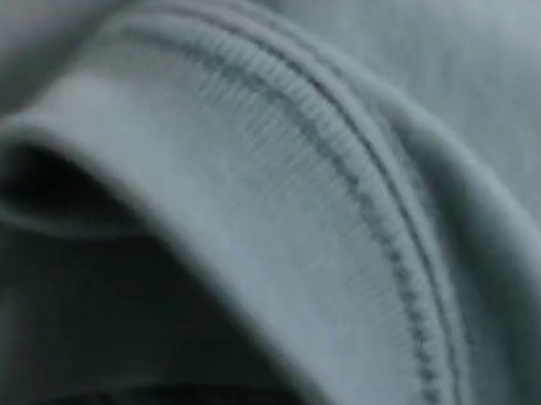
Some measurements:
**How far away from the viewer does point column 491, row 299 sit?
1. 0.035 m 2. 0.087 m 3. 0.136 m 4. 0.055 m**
3. 0.136 m

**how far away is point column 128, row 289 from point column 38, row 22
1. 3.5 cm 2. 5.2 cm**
1. 3.5 cm

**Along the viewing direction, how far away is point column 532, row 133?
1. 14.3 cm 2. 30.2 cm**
1. 14.3 cm

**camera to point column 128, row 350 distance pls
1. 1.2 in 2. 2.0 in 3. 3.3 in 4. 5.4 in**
4. 5.4 in

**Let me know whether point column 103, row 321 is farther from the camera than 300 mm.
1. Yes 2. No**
2. No

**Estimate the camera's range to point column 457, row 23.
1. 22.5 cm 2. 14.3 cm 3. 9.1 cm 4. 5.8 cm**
2. 14.3 cm

